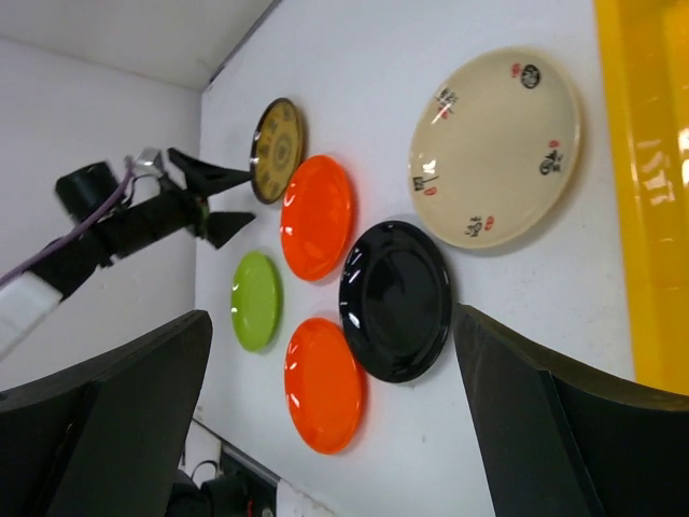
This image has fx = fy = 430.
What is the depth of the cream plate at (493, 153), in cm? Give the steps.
Physical size ≈ 14.9 cm
Opposite edges: (448, 242), (541, 55)
Size in the image = √((541 - 448)² + (242 - 55)²) = 209 px
Depth = focal length · physical size / size in the image = 430 · 14.9 / 209 = 30.7 cm
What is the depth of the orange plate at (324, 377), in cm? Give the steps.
Physical size ≈ 14.8 cm
Opposite edges: (324, 319), (324, 453)
Size in the image = 453 - 319 = 134 px
Depth = focal length · physical size / size in the image = 430 · 14.8 / 134 = 47.5 cm
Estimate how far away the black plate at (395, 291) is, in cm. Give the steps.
Physical size ≈ 14.7 cm
Opposite edges: (395, 221), (395, 381)
Size in the image = 381 - 221 = 160 px
Depth = focal length · physical size / size in the image = 430 · 14.7 / 160 = 39.5 cm
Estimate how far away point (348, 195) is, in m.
0.46
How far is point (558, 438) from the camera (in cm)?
7.6
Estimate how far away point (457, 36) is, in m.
0.37
